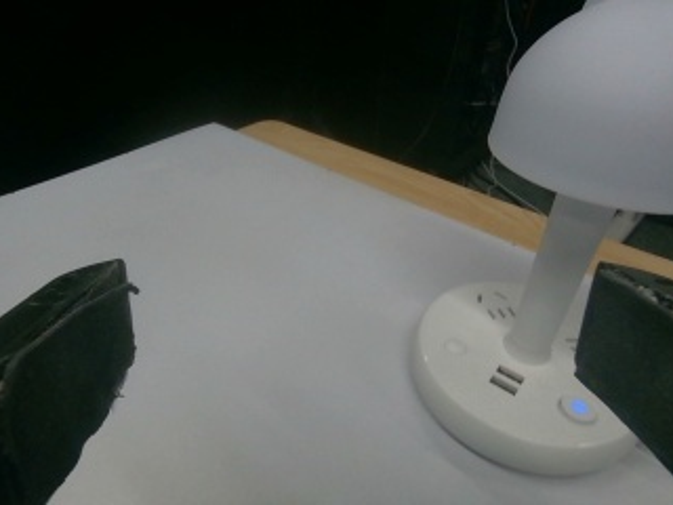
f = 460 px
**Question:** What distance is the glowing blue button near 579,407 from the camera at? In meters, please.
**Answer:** Approx. 0.225 meters

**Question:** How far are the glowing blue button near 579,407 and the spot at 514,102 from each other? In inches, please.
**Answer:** Approx. 5.8 inches

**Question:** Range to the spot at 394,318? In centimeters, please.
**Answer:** Approx. 31.2 centimeters

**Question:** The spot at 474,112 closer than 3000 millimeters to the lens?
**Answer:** Yes

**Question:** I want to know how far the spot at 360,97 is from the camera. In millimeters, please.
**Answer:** Approx. 1572 millimeters

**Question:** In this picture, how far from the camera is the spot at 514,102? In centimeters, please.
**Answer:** Approx. 17.7 centimeters

